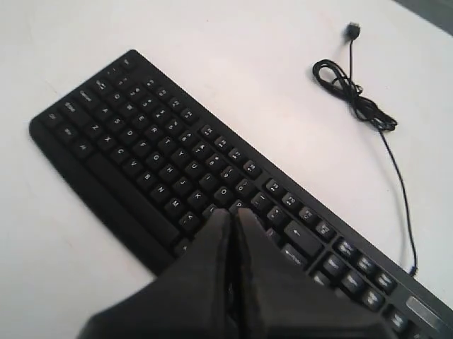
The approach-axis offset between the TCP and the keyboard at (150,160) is 208 mm.
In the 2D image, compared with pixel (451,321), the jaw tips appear higher.
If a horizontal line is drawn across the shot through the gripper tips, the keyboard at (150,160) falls above it.
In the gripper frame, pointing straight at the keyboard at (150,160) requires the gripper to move down.
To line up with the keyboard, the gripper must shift left.
